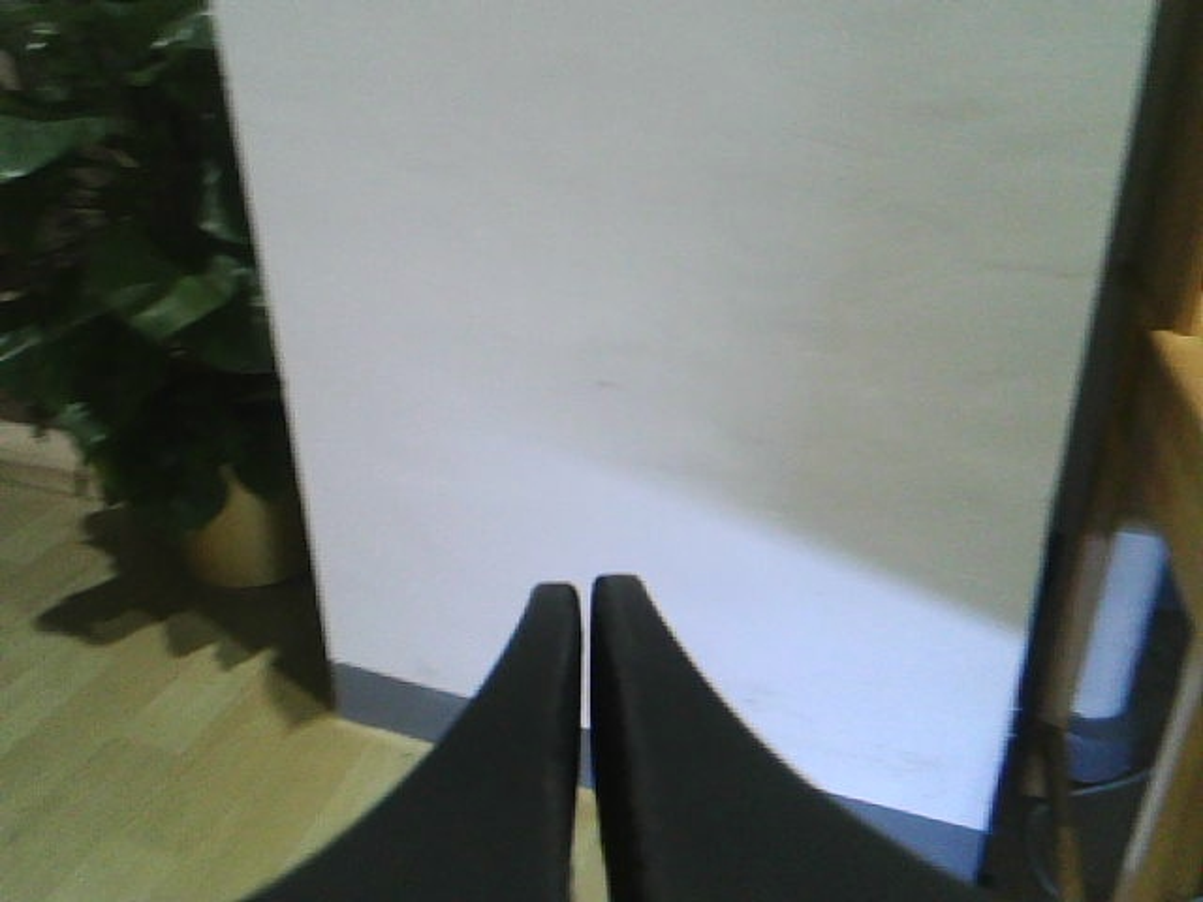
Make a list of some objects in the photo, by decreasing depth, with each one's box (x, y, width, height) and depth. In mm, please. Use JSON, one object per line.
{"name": "green potted plant", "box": [0, 0, 293, 537], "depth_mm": 1172}
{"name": "white cylindrical object", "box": [1073, 528, 94, 192], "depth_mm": 1115}
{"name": "white panel", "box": [216, 0, 932, 827], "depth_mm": 932}

